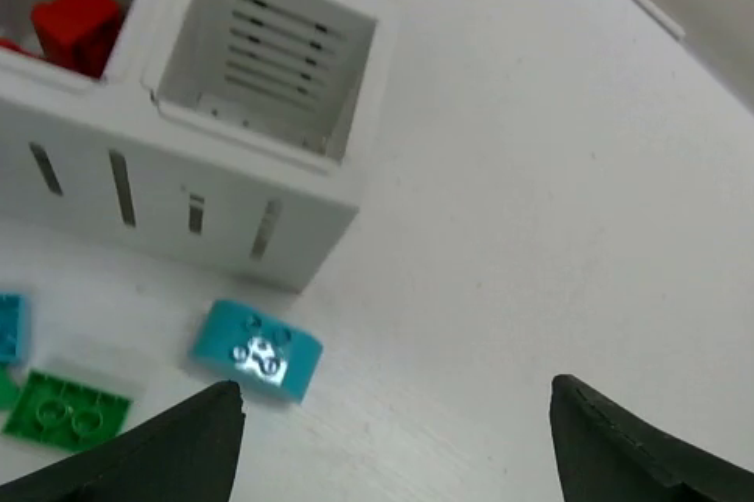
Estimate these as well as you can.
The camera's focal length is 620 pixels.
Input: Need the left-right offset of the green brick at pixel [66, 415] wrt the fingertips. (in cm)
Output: Close to 15.8 centimetres left.
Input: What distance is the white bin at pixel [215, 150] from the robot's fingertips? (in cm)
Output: Around 13.3 centimetres, I'd say.
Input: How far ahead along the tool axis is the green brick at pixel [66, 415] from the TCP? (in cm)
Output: I'd say 6.5 centimetres.
